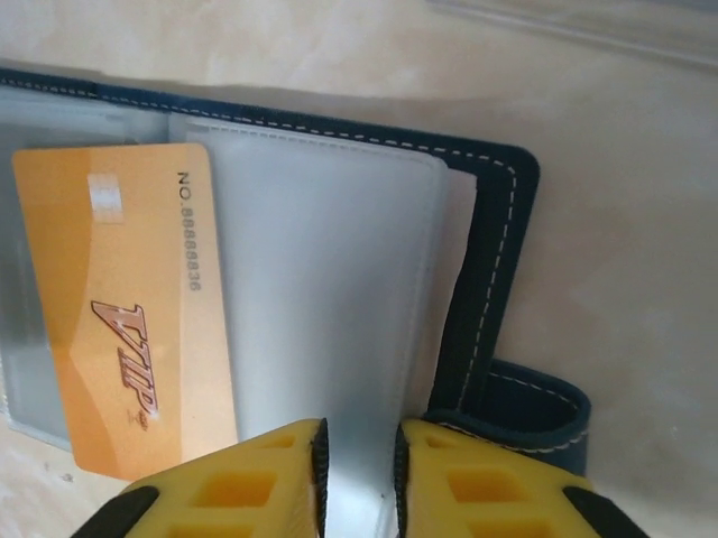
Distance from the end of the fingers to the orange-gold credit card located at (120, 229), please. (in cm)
The Euclidean distance from the gripper fingertips to the orange-gold credit card located at (120, 229) is 7.2 centimeters.
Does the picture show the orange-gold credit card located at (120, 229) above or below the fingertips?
The orange-gold credit card located at (120, 229) appears above the fingertips in the picture.
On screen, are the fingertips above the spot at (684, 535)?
Yes.
